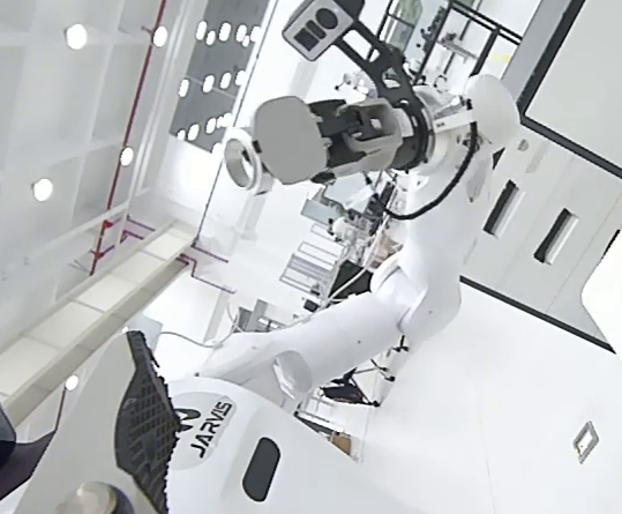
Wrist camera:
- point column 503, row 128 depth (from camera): 530 millimetres
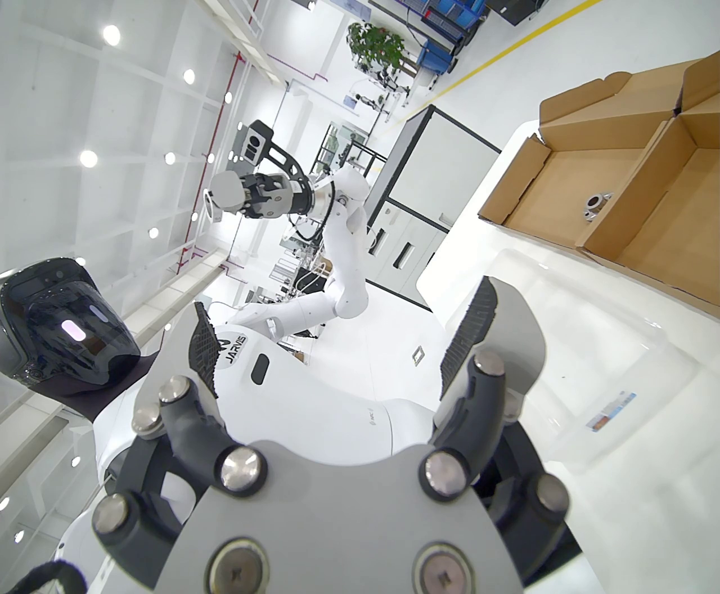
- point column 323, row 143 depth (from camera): 5458 millimetres
